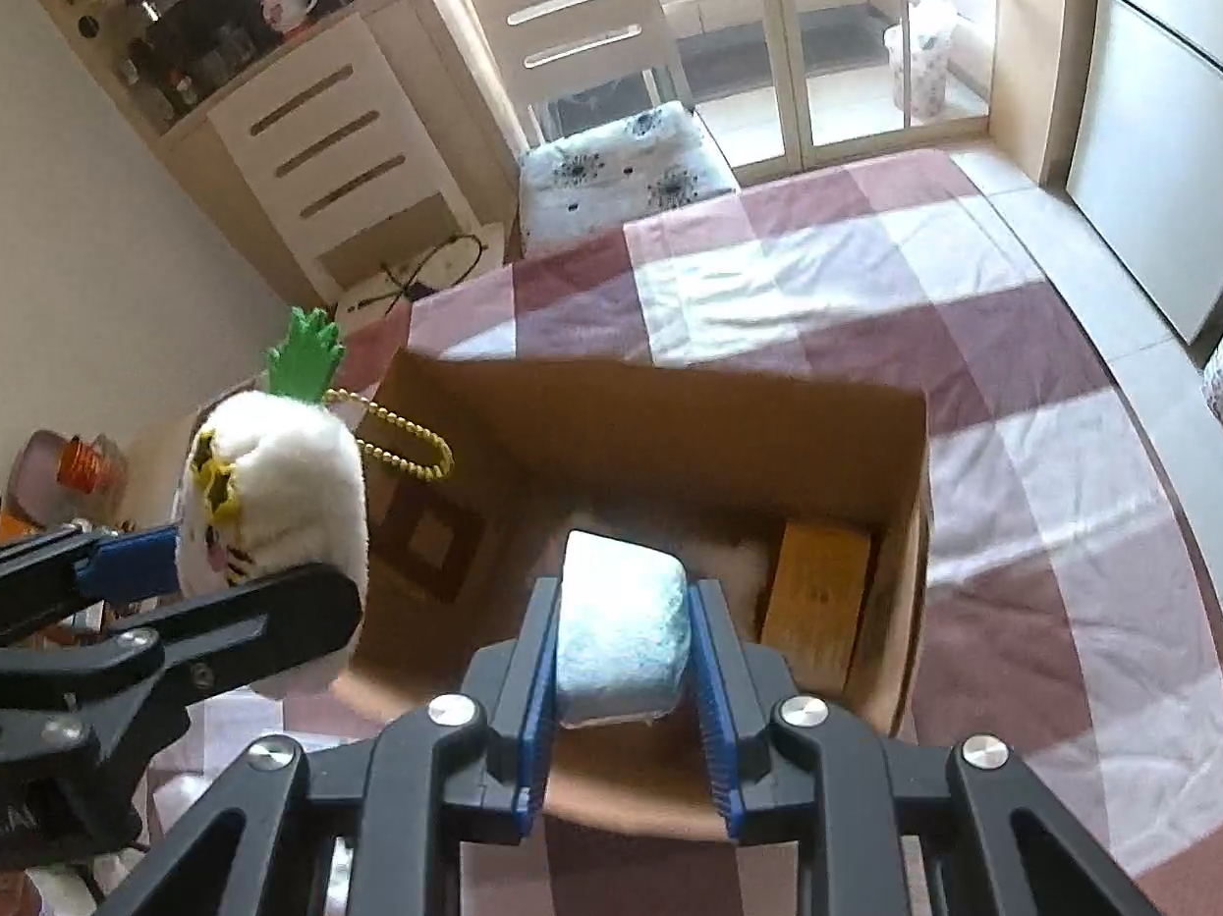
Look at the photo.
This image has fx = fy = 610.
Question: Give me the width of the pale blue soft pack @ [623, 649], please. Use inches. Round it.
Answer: I'd say 1 in.

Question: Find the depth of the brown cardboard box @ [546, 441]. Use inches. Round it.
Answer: The camera is 12 in from the brown cardboard box @ [546, 441].

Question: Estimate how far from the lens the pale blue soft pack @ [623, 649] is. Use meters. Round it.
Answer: That's 0.10 m.

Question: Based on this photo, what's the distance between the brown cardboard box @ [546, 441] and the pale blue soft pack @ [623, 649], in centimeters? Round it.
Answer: I get 20 cm.

